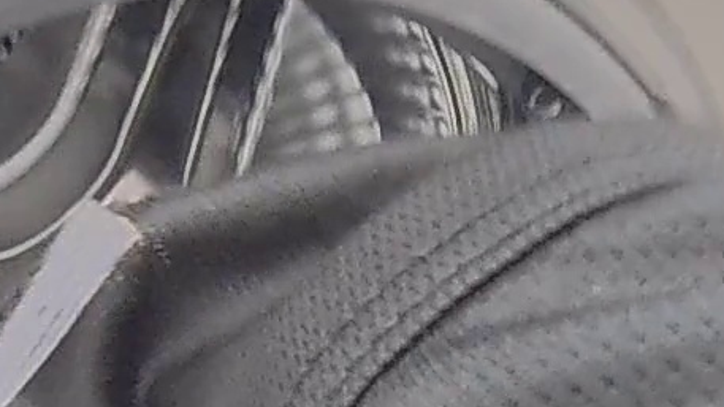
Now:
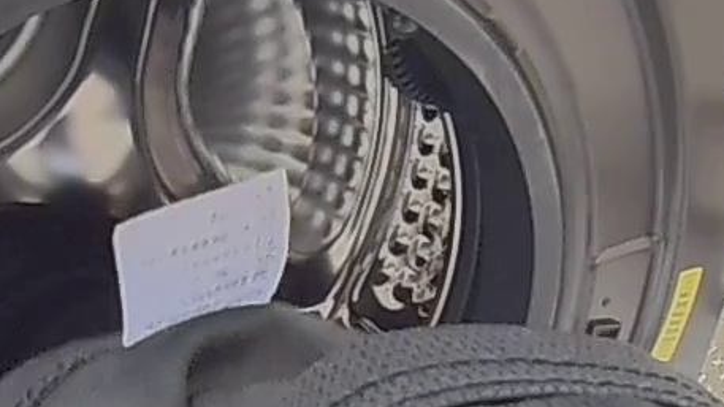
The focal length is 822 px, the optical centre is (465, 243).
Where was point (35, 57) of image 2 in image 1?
[66, 151]
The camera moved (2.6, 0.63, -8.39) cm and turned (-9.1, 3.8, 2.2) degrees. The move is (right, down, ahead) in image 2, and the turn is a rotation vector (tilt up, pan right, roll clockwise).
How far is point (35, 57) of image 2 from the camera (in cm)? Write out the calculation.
Same point in image 1: (66, 151)
Lens distortion: too large to triangulate
Depth by eye ≈ 44.7 cm
